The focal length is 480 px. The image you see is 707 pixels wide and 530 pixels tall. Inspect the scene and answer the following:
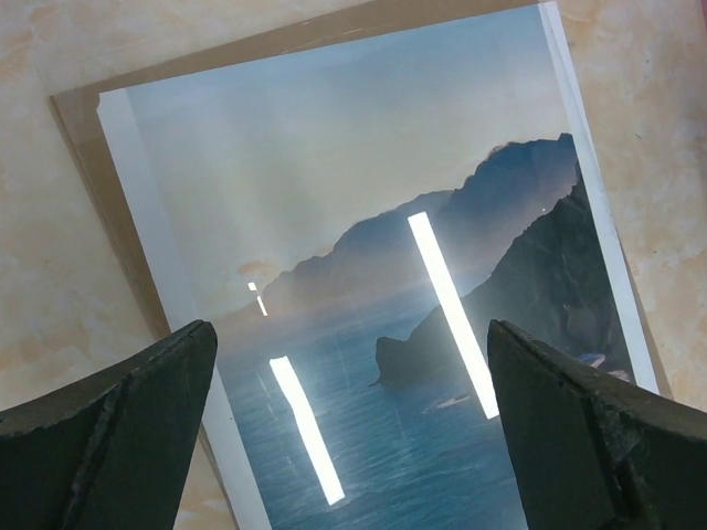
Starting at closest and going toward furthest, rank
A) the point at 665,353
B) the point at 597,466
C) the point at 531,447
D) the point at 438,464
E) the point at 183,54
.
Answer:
the point at 597,466, the point at 531,447, the point at 183,54, the point at 438,464, the point at 665,353

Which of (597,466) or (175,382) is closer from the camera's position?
(597,466)

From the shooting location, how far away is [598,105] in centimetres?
33.7

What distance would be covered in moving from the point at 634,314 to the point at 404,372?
180 millimetres

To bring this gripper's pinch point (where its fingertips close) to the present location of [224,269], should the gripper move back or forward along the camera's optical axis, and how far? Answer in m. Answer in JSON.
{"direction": "forward", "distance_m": 0.118}

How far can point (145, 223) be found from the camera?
25.7cm

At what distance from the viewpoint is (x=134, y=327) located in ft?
0.838

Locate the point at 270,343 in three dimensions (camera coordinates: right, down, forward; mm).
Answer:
(-48, 45, 273)

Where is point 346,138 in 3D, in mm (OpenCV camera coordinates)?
(-5, -76, 286)

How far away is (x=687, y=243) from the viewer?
35.8cm

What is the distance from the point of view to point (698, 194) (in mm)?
360

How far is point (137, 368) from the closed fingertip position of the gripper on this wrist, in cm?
6.7

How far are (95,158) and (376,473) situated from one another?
24.1 cm

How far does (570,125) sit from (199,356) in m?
0.299

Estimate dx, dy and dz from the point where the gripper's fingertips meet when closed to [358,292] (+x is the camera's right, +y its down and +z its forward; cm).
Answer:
(0.4, -0.3, 13.8)

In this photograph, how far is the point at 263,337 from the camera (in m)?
0.273

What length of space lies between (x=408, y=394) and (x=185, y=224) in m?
0.166

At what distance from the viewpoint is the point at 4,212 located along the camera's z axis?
0.787 ft

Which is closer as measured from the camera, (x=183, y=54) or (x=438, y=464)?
(x=183, y=54)

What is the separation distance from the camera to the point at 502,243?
12.33 inches

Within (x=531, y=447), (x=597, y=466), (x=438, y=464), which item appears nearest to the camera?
(x=597, y=466)

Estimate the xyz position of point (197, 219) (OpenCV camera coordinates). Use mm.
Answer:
(-87, -25, 264)

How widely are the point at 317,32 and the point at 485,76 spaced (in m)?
0.112

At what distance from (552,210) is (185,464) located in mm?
283

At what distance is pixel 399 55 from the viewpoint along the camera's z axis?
0.969ft

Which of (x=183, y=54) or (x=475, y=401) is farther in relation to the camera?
(x=475, y=401)

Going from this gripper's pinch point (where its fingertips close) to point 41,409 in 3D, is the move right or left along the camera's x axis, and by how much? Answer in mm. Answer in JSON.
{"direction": "left", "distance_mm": 51}
